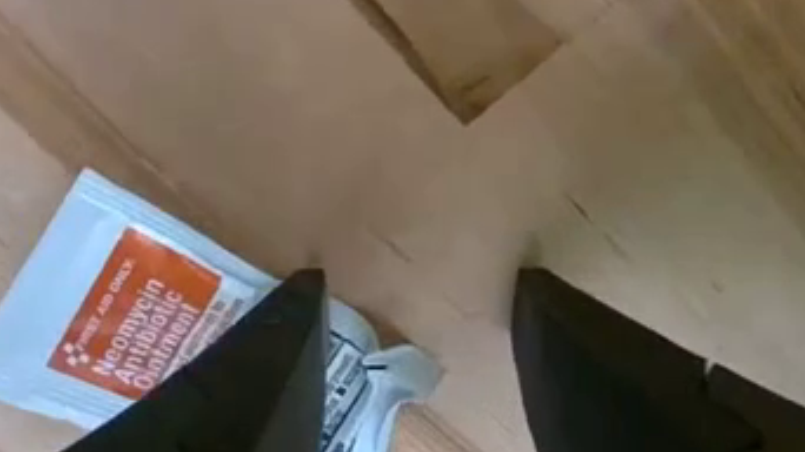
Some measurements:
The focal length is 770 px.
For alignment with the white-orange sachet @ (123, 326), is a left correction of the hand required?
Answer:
yes
